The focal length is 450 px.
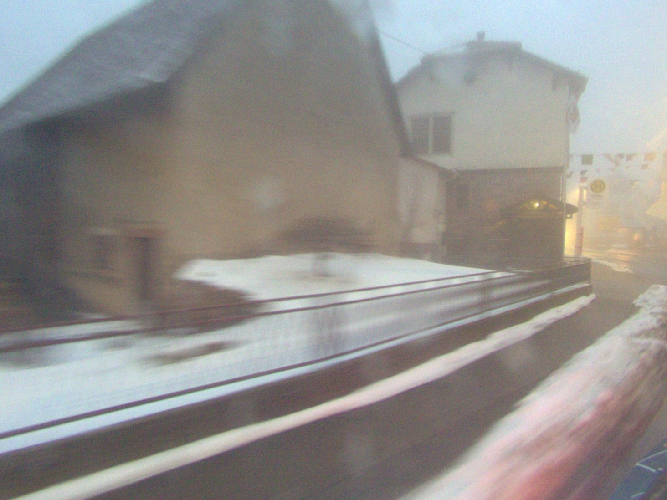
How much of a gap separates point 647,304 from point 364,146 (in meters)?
7.64

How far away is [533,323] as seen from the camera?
8100mm

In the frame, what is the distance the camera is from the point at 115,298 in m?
9.13

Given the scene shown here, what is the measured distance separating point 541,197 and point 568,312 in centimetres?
1168

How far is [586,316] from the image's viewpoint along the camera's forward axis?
30.4 feet

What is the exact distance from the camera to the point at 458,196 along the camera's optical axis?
26.9 m

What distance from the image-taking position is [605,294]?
12837 millimetres

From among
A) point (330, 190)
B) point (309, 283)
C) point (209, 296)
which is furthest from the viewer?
point (330, 190)

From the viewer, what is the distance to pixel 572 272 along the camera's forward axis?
1068 cm

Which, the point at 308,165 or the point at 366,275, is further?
the point at 308,165

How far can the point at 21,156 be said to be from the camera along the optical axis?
1165 centimetres

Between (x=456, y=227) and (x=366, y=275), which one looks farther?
(x=456, y=227)

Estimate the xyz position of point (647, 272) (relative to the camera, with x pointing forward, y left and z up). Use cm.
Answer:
(2207, -1409, -96)

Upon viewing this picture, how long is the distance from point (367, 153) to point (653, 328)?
24.6 feet

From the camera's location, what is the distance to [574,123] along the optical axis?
63.1 feet

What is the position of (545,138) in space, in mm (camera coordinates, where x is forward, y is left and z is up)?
(22438, -9950, 5079)

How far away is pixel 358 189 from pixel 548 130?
13903mm

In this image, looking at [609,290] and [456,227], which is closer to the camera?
[609,290]

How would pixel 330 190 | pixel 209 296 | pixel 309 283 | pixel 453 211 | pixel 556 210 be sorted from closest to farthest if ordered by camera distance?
pixel 209 296, pixel 309 283, pixel 330 190, pixel 556 210, pixel 453 211

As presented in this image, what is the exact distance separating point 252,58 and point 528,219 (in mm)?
20803

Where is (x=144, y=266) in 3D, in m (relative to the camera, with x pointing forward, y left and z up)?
(8.76, 3.80, -0.33)

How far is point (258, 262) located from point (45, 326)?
4.04 metres

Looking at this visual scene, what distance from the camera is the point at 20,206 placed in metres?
11.9
